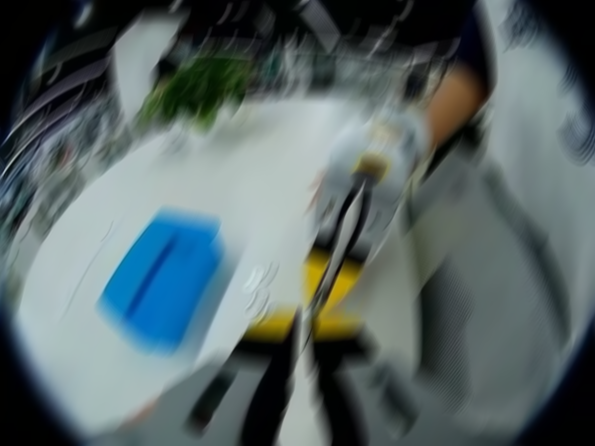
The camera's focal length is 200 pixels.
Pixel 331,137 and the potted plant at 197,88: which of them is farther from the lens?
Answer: pixel 331,137
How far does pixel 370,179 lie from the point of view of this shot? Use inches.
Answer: 5.9
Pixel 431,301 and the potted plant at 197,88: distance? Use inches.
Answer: 27.2
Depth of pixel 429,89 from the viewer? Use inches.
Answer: 143.4
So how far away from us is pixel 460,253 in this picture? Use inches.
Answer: 8.1
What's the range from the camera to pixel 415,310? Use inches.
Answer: 7.6
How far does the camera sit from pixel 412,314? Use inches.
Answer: 7.5
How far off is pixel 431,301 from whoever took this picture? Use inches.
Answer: 8.7
